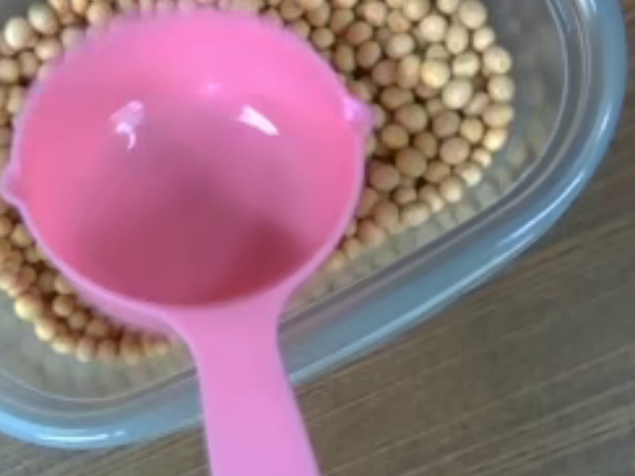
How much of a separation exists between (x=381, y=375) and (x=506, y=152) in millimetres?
79

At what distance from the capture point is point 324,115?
0.180 m

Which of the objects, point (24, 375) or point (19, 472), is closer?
point (24, 375)

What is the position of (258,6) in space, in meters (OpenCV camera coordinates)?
(-0.015, -0.057, 0.214)

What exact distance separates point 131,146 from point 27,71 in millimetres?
38

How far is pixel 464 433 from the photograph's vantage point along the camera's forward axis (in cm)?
24.9

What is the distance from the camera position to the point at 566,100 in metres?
0.185

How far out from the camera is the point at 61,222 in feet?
0.575

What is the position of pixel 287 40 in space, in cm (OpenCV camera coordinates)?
(-0.7, -4.2, 18.4)

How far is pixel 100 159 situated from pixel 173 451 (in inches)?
3.94

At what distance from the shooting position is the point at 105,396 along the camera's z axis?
181 millimetres

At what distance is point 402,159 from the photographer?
209mm

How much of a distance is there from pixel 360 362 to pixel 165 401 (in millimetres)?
87

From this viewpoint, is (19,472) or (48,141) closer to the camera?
(48,141)

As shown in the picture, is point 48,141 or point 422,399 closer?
point 48,141

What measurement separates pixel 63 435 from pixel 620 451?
162mm

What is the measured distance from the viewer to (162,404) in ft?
0.569

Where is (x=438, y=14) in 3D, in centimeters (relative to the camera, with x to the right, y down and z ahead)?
(2.8, -5.3, 21.1)

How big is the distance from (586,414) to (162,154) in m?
0.145

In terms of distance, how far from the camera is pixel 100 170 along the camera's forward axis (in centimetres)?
18.6

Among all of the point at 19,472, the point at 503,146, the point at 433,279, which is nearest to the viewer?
the point at 433,279

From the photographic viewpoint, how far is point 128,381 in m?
0.187

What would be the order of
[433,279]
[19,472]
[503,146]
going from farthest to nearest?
1. [19,472]
2. [503,146]
3. [433,279]
